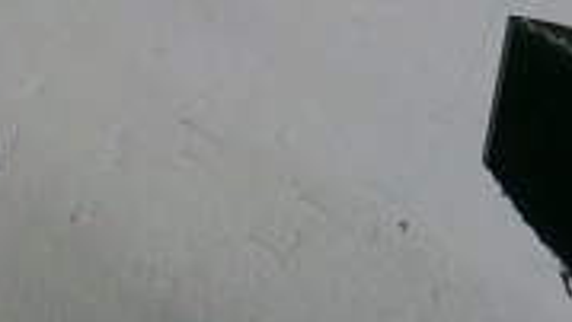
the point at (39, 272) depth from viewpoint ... 15.9 cm
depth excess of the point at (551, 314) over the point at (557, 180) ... 8.2 cm
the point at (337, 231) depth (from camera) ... 18.4 cm
